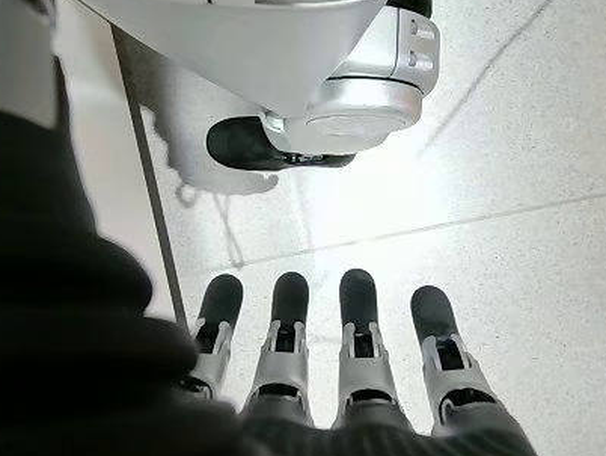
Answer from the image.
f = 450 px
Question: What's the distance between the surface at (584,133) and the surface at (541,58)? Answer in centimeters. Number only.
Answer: 10.1

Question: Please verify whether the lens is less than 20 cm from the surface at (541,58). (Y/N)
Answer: N

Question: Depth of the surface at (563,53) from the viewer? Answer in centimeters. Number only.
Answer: 51.5

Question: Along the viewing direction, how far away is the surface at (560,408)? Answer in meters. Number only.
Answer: 0.553

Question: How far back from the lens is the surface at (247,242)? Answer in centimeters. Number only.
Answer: 54.0

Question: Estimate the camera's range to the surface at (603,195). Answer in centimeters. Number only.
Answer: 53.2

